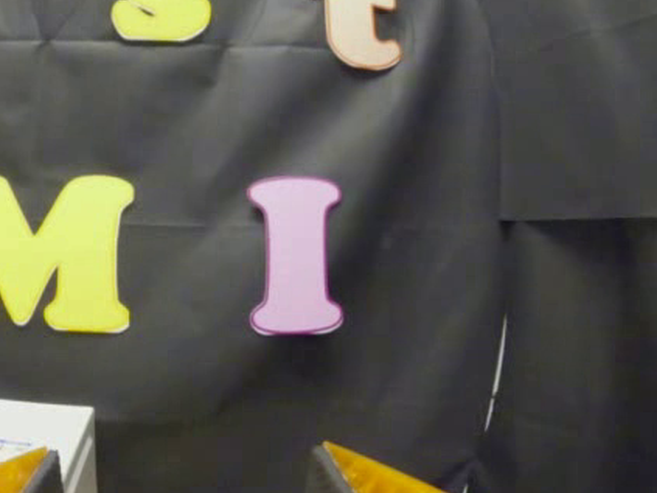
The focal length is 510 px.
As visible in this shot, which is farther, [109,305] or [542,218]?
[542,218]

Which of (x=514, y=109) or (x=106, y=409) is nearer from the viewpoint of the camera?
(x=106, y=409)

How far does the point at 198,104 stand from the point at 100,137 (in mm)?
189

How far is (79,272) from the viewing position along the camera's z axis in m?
0.763

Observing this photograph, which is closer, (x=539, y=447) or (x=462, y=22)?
(x=539, y=447)

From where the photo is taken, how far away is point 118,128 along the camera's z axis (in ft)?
2.600

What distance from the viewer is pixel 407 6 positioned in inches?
39.04

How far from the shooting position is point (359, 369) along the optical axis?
0.926 meters

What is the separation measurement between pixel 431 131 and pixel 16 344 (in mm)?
921

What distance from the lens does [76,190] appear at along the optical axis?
2.520 ft

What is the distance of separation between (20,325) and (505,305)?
3.135 ft

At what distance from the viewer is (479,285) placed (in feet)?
3.301

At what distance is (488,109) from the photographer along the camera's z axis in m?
1.025

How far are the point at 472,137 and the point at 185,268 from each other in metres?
0.664

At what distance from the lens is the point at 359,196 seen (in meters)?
0.919

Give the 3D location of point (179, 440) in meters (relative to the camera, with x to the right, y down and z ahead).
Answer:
(-0.250, 0.400, 0.805)

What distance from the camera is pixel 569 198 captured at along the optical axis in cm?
85.2

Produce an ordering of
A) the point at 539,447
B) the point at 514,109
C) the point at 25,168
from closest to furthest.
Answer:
1. the point at 25,168
2. the point at 539,447
3. the point at 514,109

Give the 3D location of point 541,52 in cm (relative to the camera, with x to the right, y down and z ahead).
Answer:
(46.7, -43.4, 88.7)

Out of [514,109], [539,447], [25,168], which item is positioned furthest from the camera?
[514,109]

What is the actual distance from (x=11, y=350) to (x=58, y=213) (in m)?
0.289

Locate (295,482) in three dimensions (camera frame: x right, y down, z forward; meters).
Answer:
(-0.035, 0.521, 0.881)

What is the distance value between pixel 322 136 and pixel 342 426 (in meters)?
0.623
